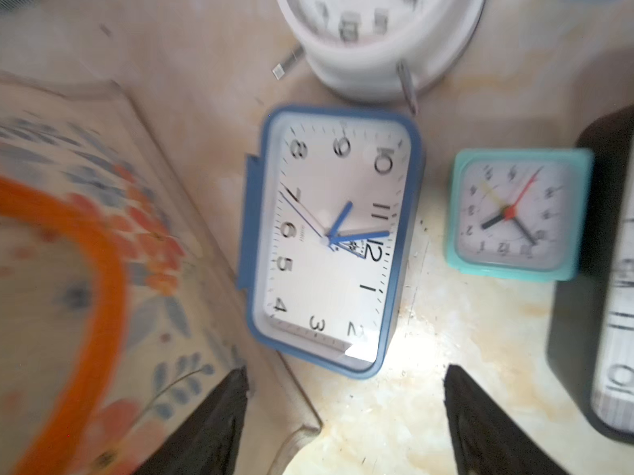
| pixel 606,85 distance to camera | 5.1in |
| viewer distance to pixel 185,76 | 9.4in |
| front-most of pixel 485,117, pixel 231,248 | pixel 485,117 |
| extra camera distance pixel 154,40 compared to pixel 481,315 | 3.3in |
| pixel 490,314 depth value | 6.4in |
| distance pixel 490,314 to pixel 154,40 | 13.2in |
